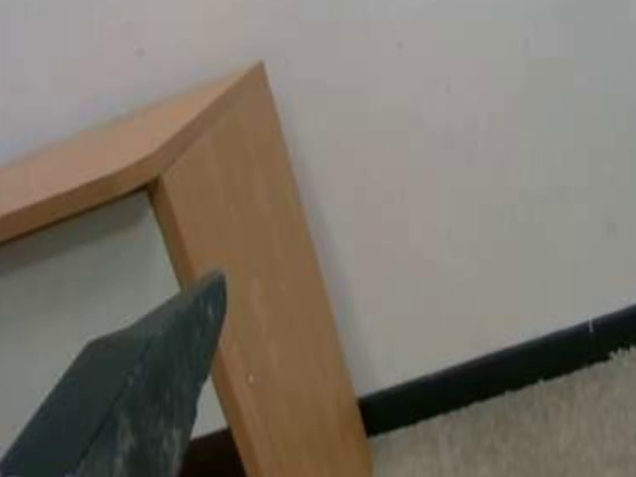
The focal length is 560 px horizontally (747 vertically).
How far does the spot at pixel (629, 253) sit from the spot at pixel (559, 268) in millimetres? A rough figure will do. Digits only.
108

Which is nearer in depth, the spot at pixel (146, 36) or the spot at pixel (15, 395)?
spot at pixel (15, 395)

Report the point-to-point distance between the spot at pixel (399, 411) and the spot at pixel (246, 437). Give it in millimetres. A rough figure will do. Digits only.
467

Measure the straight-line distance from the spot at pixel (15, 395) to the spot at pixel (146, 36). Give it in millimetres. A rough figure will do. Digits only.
390

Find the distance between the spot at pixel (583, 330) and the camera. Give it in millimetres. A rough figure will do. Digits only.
812

